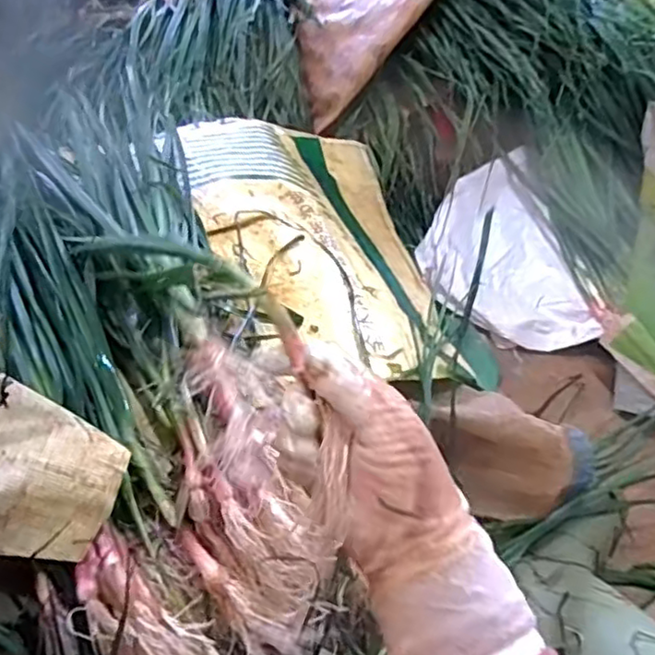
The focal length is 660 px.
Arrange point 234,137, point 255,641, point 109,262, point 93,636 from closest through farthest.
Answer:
point 93,636 → point 255,641 → point 109,262 → point 234,137

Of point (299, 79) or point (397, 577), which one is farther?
point (299, 79)

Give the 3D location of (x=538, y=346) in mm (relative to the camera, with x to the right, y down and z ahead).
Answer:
(284, 24, 914)

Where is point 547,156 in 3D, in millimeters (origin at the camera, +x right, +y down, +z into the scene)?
(311, -243, 945)

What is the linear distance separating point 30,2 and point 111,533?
3.749 ft

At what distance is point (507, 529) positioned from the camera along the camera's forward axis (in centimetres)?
68.6

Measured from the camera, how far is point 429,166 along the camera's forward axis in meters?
0.986

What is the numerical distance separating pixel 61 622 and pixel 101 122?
20.63 inches

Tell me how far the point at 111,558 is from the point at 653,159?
0.757 m

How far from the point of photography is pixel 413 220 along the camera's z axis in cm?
101.0

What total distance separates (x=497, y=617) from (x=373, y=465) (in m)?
0.078

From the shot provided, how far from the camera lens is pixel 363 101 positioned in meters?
0.970

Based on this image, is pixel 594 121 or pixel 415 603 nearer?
pixel 415 603

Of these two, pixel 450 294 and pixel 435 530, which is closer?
pixel 435 530

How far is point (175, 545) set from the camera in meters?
0.500

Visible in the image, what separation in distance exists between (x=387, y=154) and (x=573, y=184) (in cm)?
26.1

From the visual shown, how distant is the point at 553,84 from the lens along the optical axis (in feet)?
3.101

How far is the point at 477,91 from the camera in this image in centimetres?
88.9

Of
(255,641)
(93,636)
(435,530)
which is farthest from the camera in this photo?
(255,641)

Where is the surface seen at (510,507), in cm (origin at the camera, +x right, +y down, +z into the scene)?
(18.1, 17.8, 67.8)

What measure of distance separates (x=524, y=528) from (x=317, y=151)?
552mm

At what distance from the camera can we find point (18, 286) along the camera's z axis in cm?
53.6

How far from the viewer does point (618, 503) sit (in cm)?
71.0
